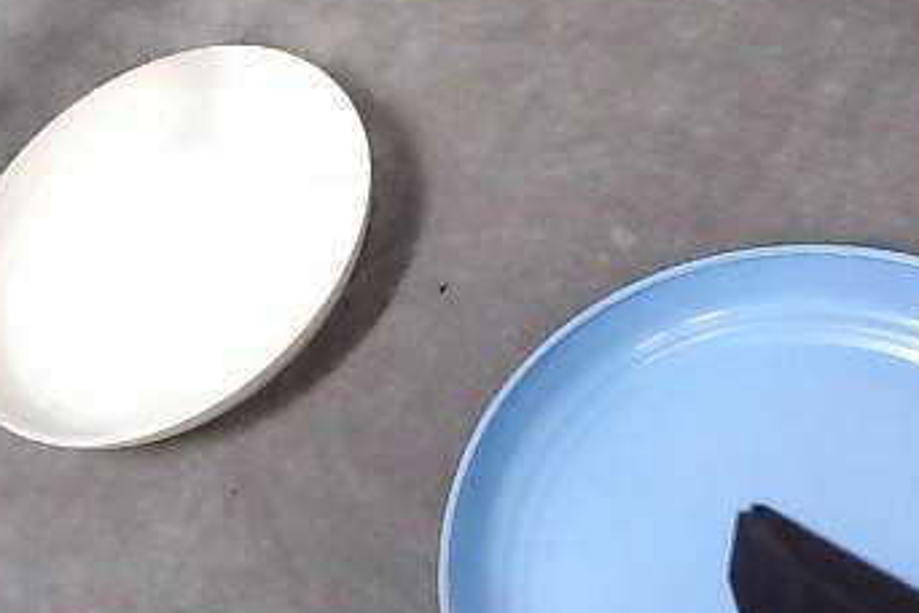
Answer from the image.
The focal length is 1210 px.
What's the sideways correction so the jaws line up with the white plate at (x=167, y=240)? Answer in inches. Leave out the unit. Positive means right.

-2.1

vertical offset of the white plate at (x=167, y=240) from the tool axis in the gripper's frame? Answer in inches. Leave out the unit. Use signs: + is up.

-4.4

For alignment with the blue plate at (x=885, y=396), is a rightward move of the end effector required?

Yes.

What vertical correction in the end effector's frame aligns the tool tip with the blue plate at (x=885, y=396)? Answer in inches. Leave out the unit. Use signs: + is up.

-3.8

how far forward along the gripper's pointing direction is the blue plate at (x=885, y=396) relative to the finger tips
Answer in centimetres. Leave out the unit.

21.8

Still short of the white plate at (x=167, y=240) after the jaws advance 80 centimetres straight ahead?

No.

